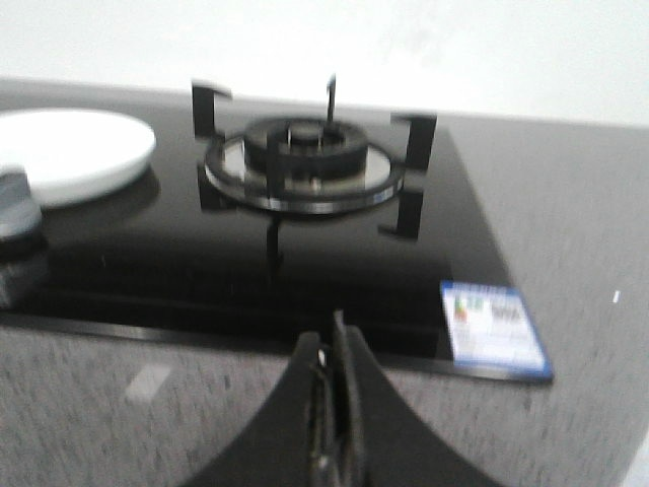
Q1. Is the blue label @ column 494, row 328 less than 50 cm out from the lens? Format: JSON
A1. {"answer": true}

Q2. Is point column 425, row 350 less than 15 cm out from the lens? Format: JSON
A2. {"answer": false}

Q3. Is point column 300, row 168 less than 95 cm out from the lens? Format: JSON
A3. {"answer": true}

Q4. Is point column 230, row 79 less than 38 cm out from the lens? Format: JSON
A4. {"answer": false}

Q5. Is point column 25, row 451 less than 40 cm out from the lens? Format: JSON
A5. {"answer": true}

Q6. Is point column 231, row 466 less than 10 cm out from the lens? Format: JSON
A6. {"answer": true}

